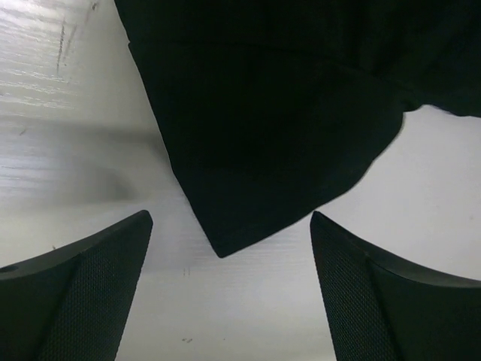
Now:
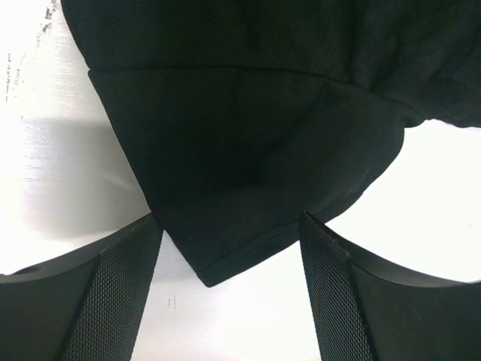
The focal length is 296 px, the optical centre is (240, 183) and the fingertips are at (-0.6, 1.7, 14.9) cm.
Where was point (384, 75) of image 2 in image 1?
[386, 61]
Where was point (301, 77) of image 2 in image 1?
[310, 58]
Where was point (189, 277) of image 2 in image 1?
[203, 248]
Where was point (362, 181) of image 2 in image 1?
[365, 160]
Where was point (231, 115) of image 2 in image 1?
[247, 89]
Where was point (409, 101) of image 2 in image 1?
[408, 86]
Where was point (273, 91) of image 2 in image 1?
[286, 69]
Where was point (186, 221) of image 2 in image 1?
[204, 189]
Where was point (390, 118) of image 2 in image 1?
[390, 102]
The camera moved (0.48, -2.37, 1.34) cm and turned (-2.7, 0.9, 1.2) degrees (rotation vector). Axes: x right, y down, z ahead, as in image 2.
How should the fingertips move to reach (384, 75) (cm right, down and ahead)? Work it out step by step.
Same point in image 1: (386, 61)
Lens distortion: small
With the camera's turn undone = (386, 61) rotated by (2.7, -0.9, -1.2) degrees = (381, 42)
Parallax in y = 42 − 75 = -33 px
Pixels from centre = 42 − 183 = -141 px
Depth = (focal length × move down − pixels from centre × move ahead) / parallax = (296 × (-2.37) − (-141) × 1.34) / (-33) = (-701.52 − (-188.94)) / (-33) = -512.58 / (-33) = 15.5 cm
Right of the camera = (x − centre x) × depth / focal length = (384 − 240) × 15.5 / 296 = 7.5 cm
Down from the camera = (y − centre y) × depth / focal length = (75 − 183) × 15.5 / 296 = -5.7 cm
Offset = (right, down, depth) − fingertips = (7.5, -5.7, 15.5) − (-0.6, 1.7, 14.9) = (8.1, -7.4, 0.6) cm
Between the fingers? no
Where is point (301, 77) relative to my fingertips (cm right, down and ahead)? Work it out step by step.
Same point in image 1: (310, 58)
Lens distortion: small
With the camera's turn undone = (310, 58) rotated by (2.7, -0.9, -1.2) degrees = (304, 40)
Parallax in y = 40 − 77 = -37 px
Pixels from centre = 40 − 183 = -143 px
Depth = (focal length × move down − pixels from centre × move ahead) / parallax = (296 × (-2.37) − (-143) × 1.34) / (-37) = (-701.52 − (-191.62)) / (-37) = -509.9 / (-37) = 13.8 cm
Right of the camera = (x − centre x) × depth / focal length = (301 − 240) × 13.8 / 296 = 2.8 cm
Down from the camera = (y − centre y) × depth / focal length = (77 − 183) × 13.8 / 296 = -4.9 cm
Offset = (right, down, depth) − fingertips = (2.8, -4.9, 13.8) − (-0.6, 1.7, 14.9) = (3.4, -6.6, -1.1) cm
Between the fingers? no
